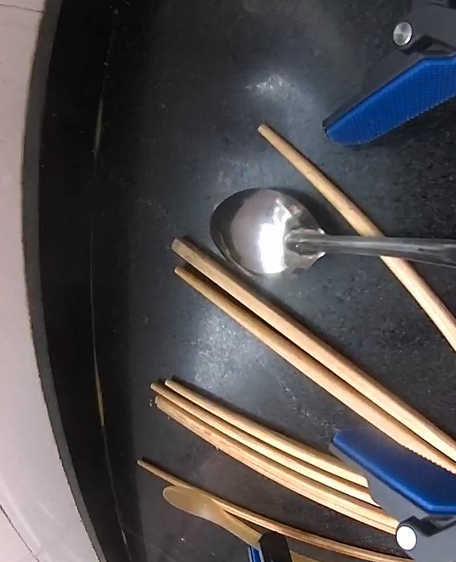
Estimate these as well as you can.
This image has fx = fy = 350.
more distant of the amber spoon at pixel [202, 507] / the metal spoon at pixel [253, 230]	the amber spoon
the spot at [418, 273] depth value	121 mm
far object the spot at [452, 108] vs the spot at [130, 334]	the spot at [130, 334]
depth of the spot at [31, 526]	228 mm
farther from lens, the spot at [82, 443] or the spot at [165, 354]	the spot at [82, 443]
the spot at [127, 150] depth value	176 mm
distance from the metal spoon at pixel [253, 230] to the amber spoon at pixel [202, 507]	198 mm
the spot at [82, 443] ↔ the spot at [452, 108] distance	323 mm
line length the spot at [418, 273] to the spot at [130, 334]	166 mm
